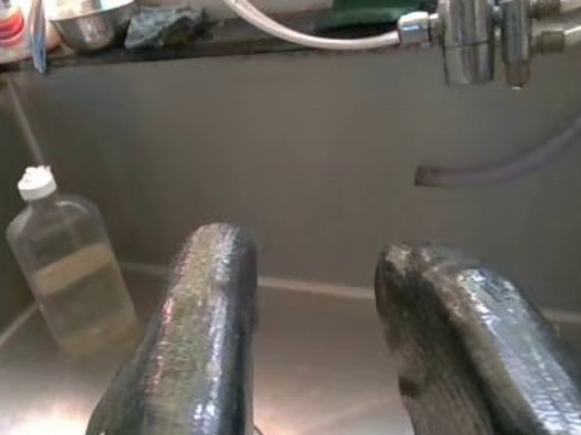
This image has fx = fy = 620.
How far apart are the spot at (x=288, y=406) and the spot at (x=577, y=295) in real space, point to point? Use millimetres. Roughly 233 millimetres
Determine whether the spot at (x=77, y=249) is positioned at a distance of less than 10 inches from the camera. No
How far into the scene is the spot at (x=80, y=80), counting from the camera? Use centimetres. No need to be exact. Roughly 54 centimetres
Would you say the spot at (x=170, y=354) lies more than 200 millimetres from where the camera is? No
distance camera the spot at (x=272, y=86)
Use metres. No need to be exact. Roughly 0.47 metres
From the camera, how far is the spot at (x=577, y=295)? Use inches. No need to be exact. Roughly 18 inches
